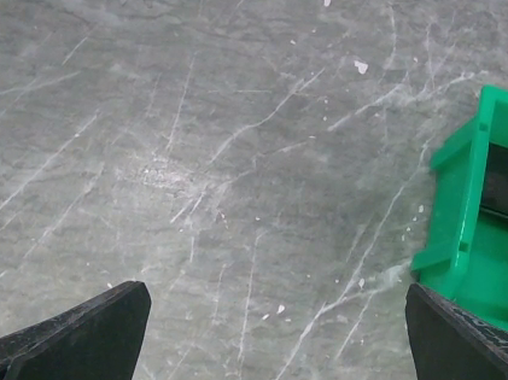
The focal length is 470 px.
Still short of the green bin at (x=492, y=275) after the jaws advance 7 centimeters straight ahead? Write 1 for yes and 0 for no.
1
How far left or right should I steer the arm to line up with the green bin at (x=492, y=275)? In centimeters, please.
Right 16.2 centimeters
